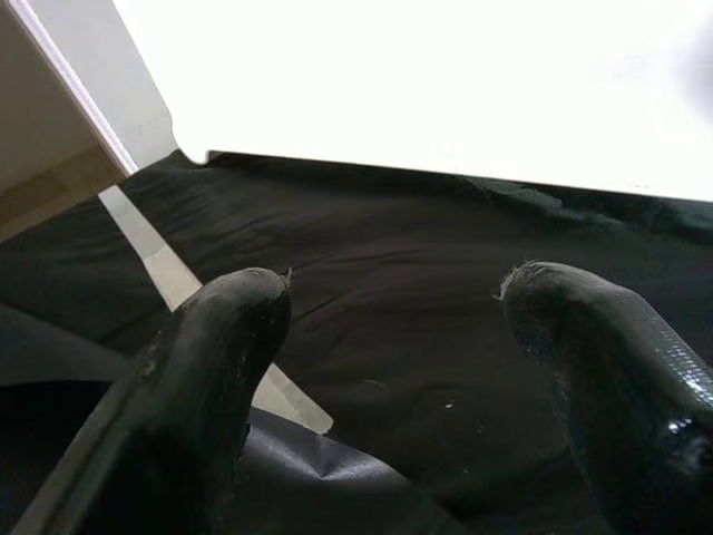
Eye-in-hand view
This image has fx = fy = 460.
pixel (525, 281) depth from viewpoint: 9.5 centimeters
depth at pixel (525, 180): 28.3 centimeters
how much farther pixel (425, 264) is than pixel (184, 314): 22.1 centimeters
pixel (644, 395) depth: 6.1 centimeters
